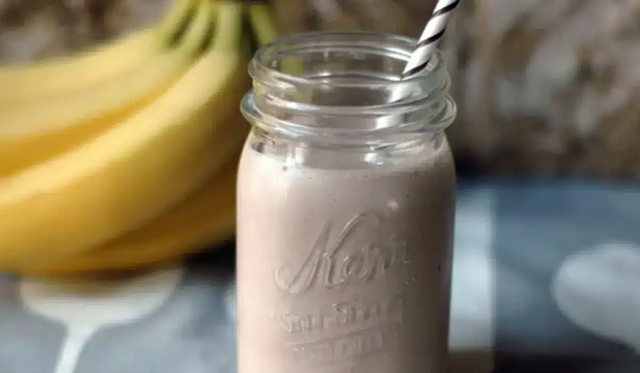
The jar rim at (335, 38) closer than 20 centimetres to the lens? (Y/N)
N
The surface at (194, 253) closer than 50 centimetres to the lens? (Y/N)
N
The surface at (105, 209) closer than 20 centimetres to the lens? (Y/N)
N
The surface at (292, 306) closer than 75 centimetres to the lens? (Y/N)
Y
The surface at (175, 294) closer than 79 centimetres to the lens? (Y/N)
Y
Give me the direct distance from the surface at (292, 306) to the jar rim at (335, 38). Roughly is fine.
about 12 centimetres
